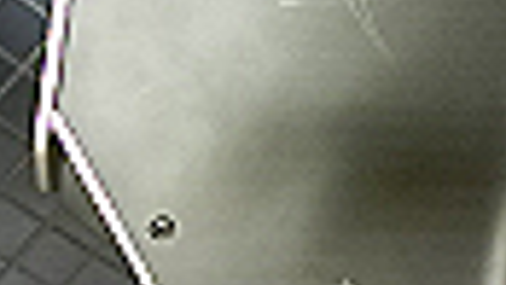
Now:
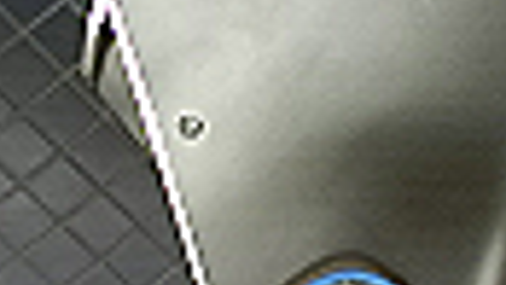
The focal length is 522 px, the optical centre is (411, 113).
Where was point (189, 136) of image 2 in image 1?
[161, 237]
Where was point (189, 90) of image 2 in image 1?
[153, 192]
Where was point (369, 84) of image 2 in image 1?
[340, 151]
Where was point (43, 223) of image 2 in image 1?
out of view
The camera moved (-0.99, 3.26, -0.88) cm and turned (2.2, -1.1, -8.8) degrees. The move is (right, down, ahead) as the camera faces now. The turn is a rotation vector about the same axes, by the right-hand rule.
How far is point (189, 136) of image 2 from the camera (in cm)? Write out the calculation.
Match in image 1: (161, 237)
Lens distortion: small
Corrected for the turn = (161, 237) rotated by (-2.2, 1.1, 8.8) degrees = (154, 218)
Parallax in y = 218 - 136 = 82 px
Pixels from centre = 218 - 113 = 105 px
Depth = (focal length × move down - pixels from centre × move ahead) / parallax = (522 × 3.26 - 105 × (-0.88)) / 82 = (1701.72 - (-92.4)) / 82 = 1794.12 / 82 = 21.9 cm
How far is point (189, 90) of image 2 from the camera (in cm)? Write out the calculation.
Match in image 1: (153, 192)
Lens distortion: small
Corrected for the turn = (153, 192) rotated by (-2.2, 1.1, 8.8) degrees = (154, 172)
Parallax in y = 172 - 90 = 82 px
Pixels from centre = 172 - 113 = 59 px
Depth = (focal length × move down - pixels from centre × move ahead) / parallax = (522 × 3.26 - 59 × (-0.88)) / 82 = (1701.72 - (-51.92)) / 82 = 1753.64 / 82 = 21.4 cm
